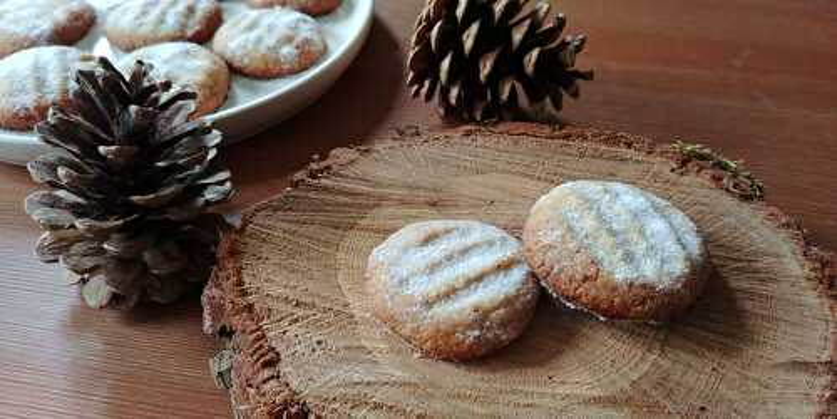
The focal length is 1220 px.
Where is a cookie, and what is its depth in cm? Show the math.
Position in the image: (615, 250)
Endpoints: (526, 222), (703, 280)
Apparent size = sqrt((703 - 526)^2 + (280 - 222)^2) = 186 px
Real size ≈ 5.3 cm
Depth = focal length * real size / apparent size = 1220 * 5.3 / 186 = 34.8 cm
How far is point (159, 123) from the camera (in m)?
0.365
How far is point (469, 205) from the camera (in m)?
0.378
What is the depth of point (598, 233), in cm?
34.9
